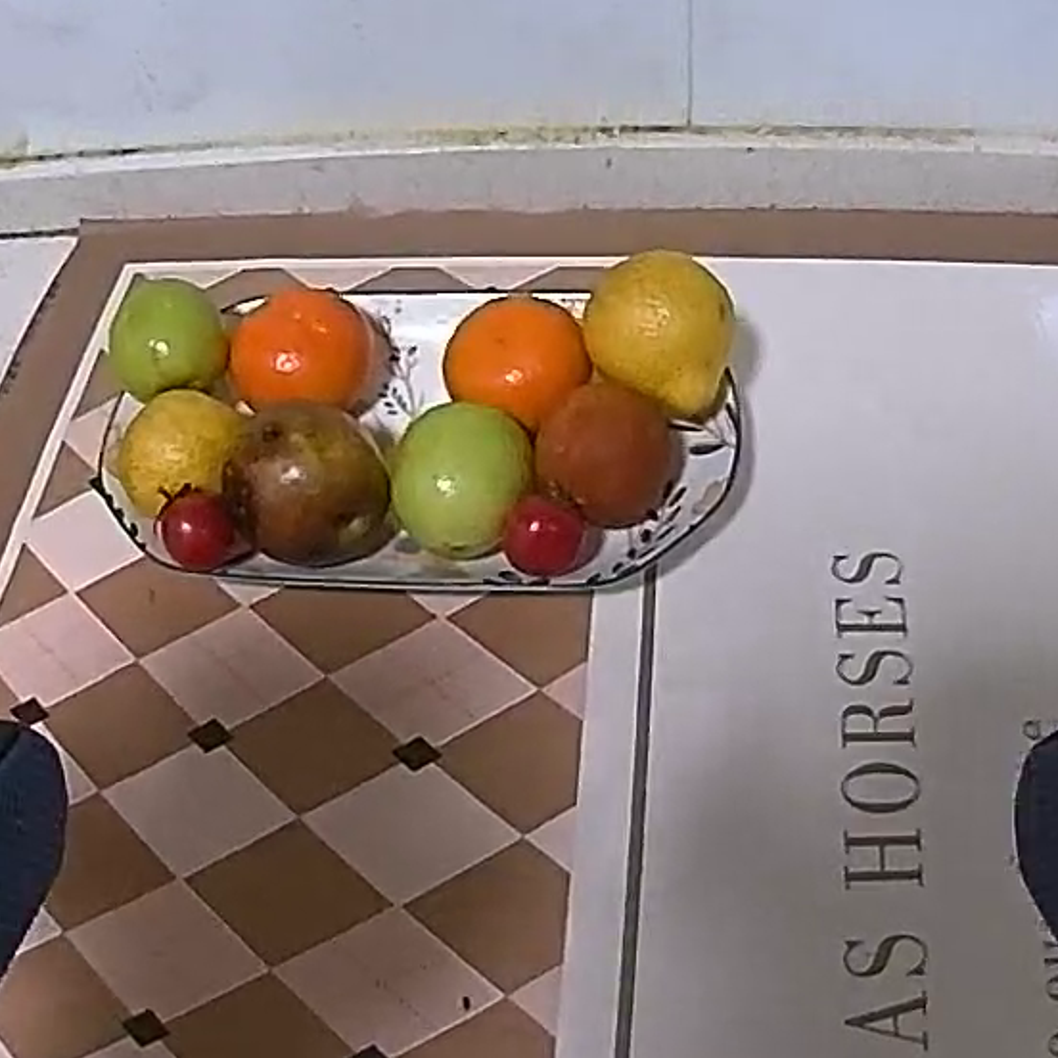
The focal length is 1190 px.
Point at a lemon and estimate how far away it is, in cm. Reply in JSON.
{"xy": [656, 319], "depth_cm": 46.1}
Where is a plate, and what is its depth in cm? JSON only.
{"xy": [422, 319], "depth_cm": 54.8}
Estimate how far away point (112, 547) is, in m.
0.501
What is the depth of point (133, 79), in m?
0.585
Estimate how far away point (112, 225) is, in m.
0.645
